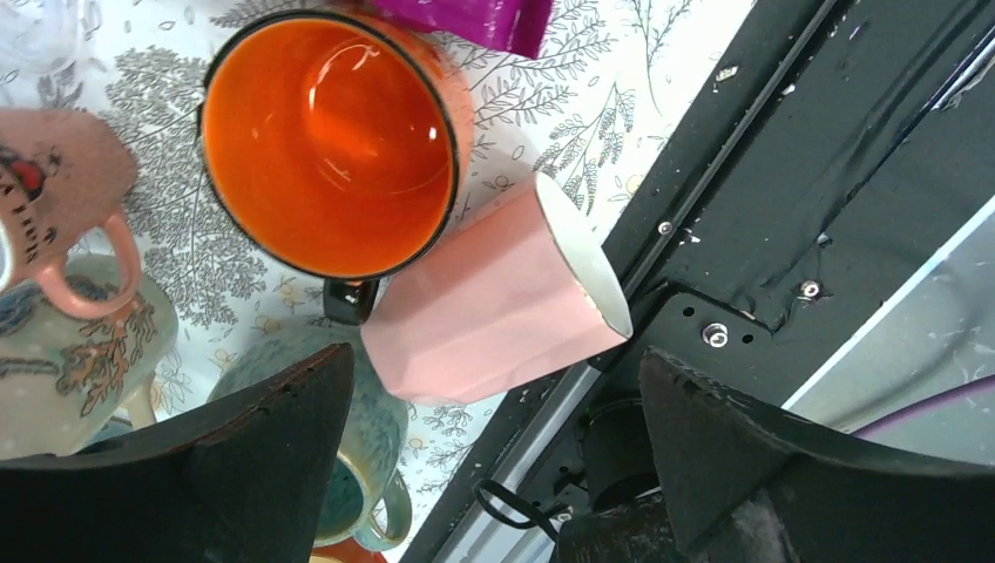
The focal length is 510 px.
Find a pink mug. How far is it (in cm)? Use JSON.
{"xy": [506, 307], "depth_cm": 20.0}
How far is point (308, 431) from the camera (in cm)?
11.3
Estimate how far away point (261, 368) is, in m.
0.257
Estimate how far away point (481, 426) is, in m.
0.336
